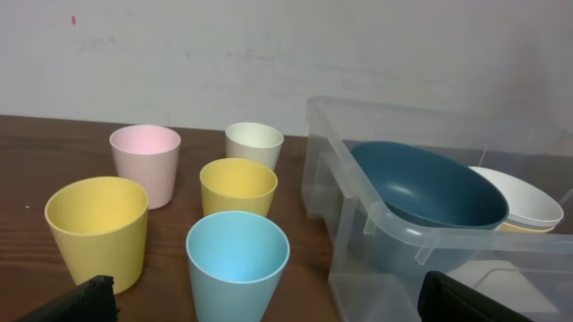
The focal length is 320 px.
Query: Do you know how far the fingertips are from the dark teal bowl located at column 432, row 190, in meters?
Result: About 0.375 metres straight-line.
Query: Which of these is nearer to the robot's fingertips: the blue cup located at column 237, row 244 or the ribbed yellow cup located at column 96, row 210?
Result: The blue cup is closer.
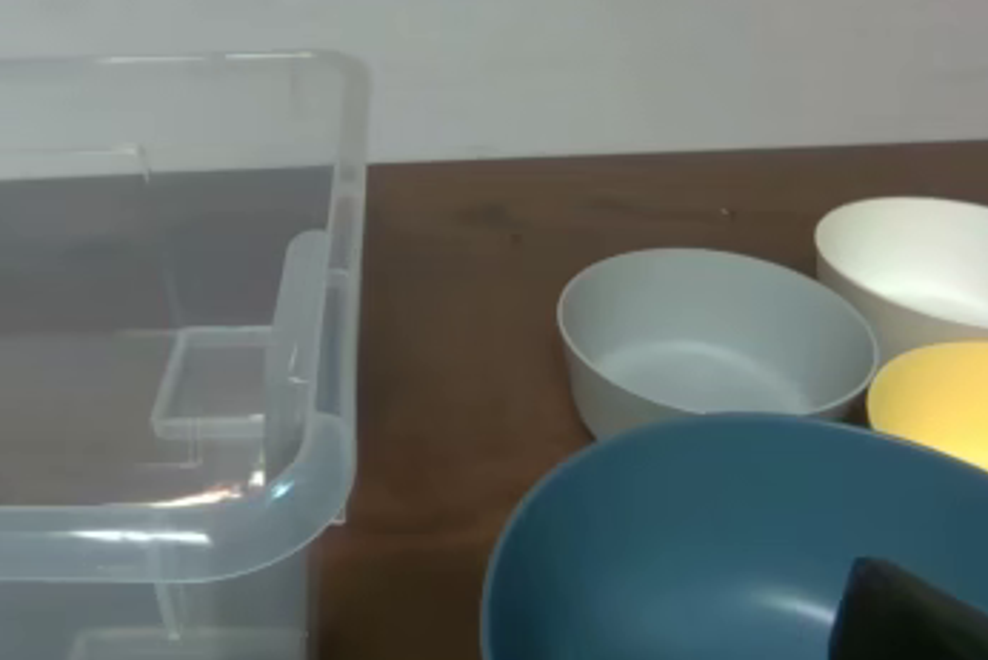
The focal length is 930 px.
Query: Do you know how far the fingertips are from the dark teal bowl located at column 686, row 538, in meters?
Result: About 0.220 metres straight-line.
